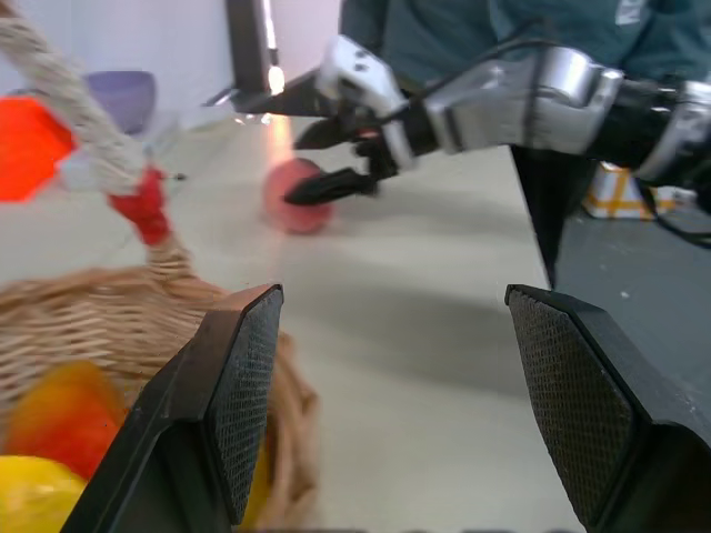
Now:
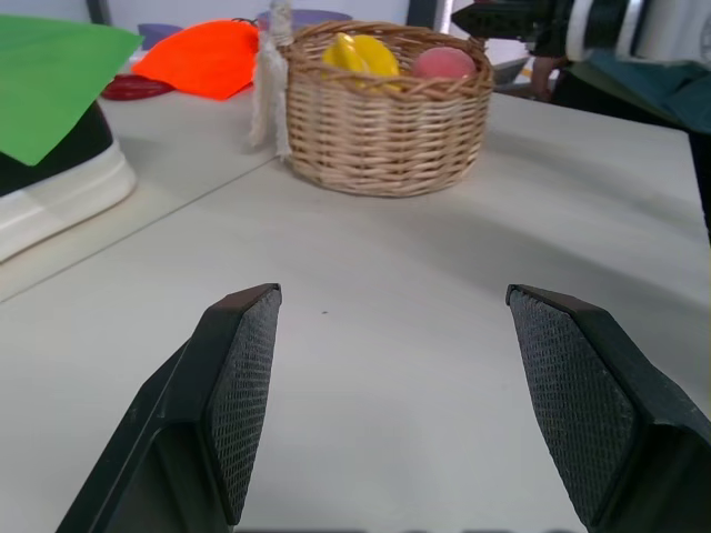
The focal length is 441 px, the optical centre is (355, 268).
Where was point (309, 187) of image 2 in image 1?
hidden
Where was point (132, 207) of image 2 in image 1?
out of view
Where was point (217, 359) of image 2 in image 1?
on the gripper
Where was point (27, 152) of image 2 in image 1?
out of view
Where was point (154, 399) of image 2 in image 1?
on the gripper
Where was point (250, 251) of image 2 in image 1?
hidden
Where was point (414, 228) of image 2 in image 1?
hidden
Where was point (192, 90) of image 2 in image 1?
out of view
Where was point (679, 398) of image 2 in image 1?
on the gripper
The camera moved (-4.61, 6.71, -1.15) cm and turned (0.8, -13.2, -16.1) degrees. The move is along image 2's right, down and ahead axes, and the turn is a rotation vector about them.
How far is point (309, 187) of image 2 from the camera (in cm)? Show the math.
In image 1: hidden, so can't triangulate
Estimated depth ≈ 38.2 cm
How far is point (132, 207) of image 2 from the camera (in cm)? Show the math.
In image 1: out of view, so can't triangulate
Estimated depth ≈ 34.8 cm
